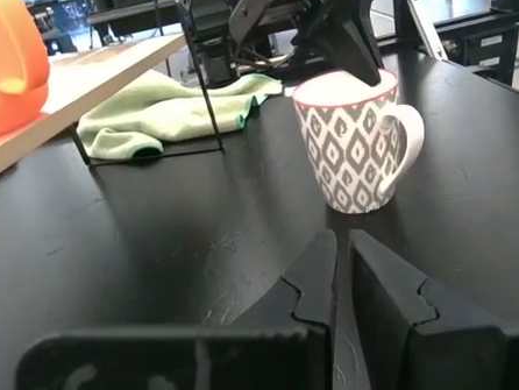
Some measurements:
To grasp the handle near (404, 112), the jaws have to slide right.
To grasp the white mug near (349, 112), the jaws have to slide right.
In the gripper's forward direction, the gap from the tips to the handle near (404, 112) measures 18 centimeters.
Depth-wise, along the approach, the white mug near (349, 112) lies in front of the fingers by 17 centimeters.
